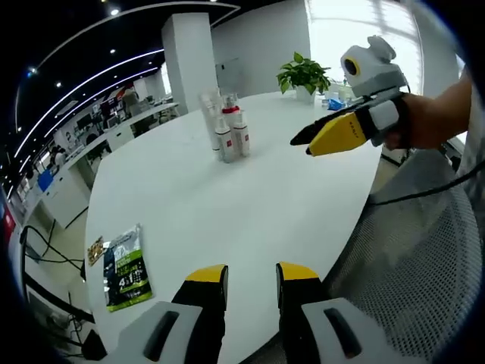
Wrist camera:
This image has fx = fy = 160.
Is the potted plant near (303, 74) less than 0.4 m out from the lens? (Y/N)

N

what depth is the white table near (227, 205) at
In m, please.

around 0.290 m

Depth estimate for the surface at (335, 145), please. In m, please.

around 0.106 m

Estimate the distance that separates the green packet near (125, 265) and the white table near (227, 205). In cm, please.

around 22.8 cm

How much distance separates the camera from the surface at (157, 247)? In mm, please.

around 229 mm

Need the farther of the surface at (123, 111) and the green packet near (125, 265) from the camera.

the surface at (123, 111)

